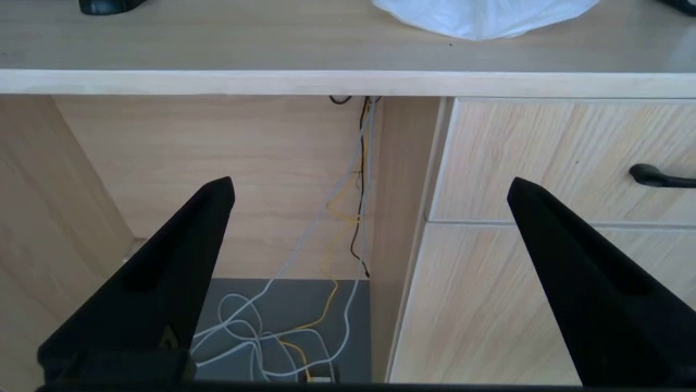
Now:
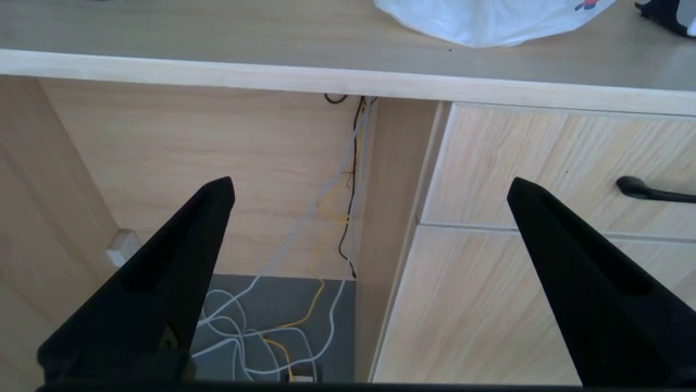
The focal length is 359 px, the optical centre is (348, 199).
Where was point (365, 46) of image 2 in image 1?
[365, 45]
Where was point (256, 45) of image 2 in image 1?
[255, 50]
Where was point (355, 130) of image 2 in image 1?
[361, 129]
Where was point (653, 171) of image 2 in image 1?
[668, 157]
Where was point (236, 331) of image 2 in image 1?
[253, 334]
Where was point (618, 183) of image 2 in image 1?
[631, 171]
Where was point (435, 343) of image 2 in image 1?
[450, 341]
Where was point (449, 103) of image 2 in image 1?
[452, 99]
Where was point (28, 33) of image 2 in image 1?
[35, 51]
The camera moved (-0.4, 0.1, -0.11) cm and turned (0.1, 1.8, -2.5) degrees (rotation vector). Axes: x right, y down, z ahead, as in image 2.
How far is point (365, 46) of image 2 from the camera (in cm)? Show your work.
Same point in image 1: (365, 45)
Lens distortion: small
Corrected for the turn = (365, 45) rotated by (-0.1, -1.8, 2.5) degrees = (360, 47)
Shift in x = 360 - 365 = -5 px, too small to triangulate
Depth: about 26.3 cm
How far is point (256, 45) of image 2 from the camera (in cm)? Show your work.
Same point in image 1: (255, 50)
Lens distortion: small
Corrected for the turn = (255, 50) rotated by (-0.1, -1.8, 2.5) degrees = (250, 45)
Shift in x = 250 - 256 = -6 px, too small to triangulate
Depth: about 25.2 cm
